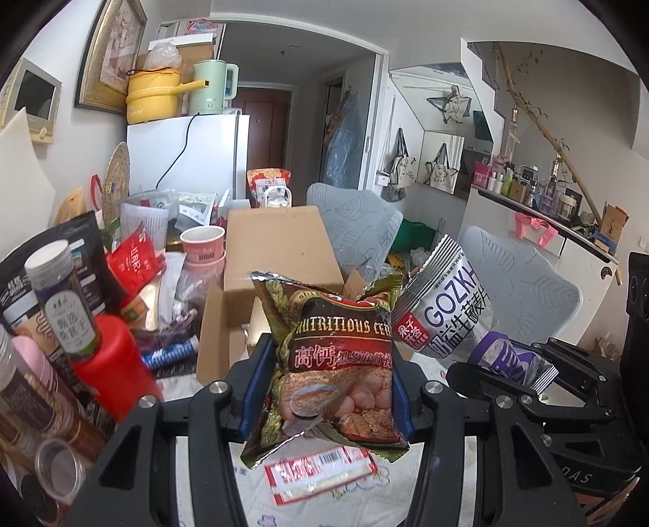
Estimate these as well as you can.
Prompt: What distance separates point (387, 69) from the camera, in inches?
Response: I'd say 57.1 inches.

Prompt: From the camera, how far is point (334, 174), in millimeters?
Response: 2107 millimeters from the camera.

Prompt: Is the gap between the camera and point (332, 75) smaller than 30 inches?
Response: nope

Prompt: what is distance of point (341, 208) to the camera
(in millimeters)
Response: About 854 millimeters from the camera.

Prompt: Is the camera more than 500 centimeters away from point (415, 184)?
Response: nope

